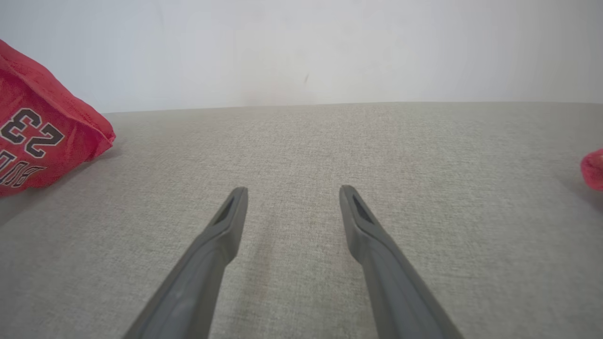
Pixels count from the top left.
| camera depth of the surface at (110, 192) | 18.8 centimeters |
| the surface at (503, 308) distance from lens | 9.7 centimeters |
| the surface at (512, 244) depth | 11.8 centimeters |
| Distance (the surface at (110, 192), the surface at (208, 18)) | 38.2 centimeters |
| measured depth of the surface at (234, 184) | 17.8 centimeters |
